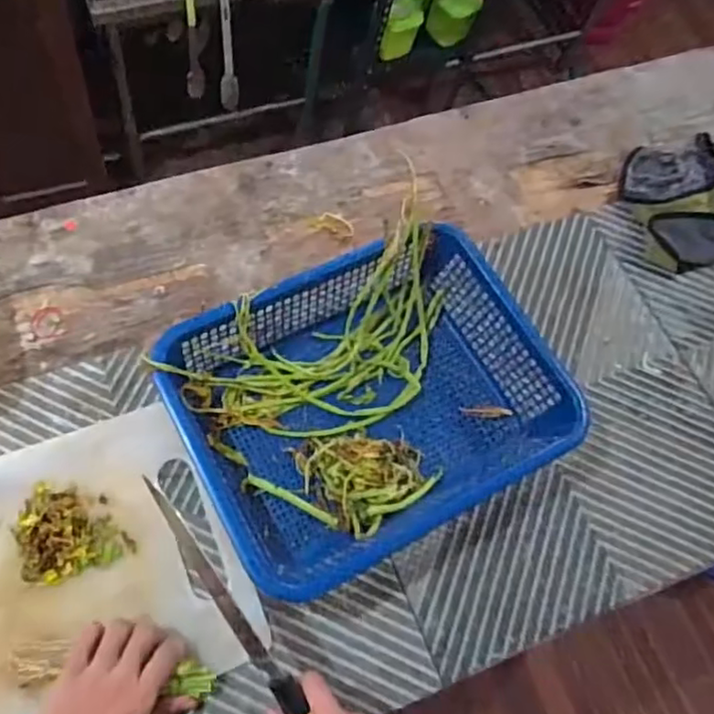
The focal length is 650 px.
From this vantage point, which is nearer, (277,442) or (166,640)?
(166,640)

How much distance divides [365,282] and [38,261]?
355 mm

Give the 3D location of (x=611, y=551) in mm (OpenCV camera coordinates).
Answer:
(239, 187, 671)

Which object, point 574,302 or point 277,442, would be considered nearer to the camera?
point 277,442

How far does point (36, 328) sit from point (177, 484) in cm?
22.7

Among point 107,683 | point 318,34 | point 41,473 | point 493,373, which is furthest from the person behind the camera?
point 318,34

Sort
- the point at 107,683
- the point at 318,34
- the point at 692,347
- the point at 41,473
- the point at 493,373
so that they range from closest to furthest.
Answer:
the point at 107,683 → the point at 41,473 → the point at 493,373 → the point at 692,347 → the point at 318,34

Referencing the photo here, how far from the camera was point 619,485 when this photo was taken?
70.0cm

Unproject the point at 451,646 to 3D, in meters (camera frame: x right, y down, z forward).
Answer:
(0.080, 0.259, 0.607)

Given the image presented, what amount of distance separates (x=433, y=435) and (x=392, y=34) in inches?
44.36

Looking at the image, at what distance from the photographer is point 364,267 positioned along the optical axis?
2.149 ft

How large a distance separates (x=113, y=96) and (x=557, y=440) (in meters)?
1.196

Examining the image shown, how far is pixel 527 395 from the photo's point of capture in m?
0.668

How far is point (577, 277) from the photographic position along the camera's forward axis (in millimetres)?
777

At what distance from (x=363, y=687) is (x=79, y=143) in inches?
50.86

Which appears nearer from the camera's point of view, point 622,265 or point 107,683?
point 107,683

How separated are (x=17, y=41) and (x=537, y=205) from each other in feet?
3.332

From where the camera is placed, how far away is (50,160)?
4.503 ft

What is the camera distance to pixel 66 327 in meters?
0.652

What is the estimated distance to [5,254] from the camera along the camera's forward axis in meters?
0.669

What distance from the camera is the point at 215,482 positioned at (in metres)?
0.601

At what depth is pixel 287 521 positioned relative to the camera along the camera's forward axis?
61.1 centimetres

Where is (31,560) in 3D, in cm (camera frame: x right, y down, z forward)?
(-28.6, 17.9, 54.6)
